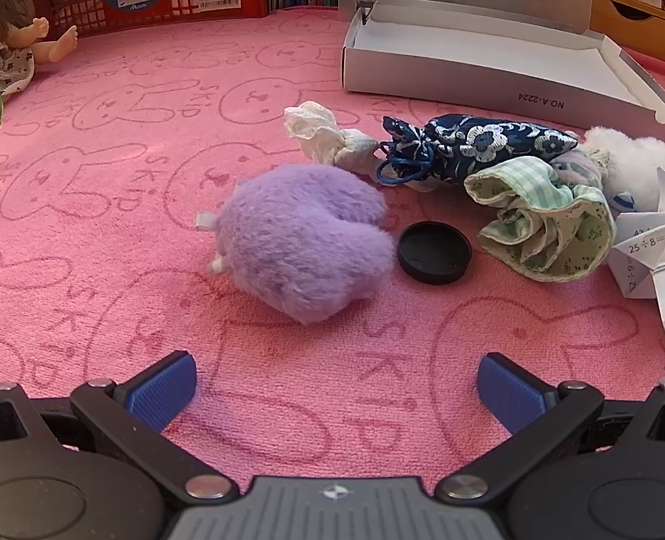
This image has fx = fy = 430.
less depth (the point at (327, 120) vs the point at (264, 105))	The point at (327, 120)
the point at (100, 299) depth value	18 centimetres
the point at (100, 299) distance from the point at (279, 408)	10 centimetres
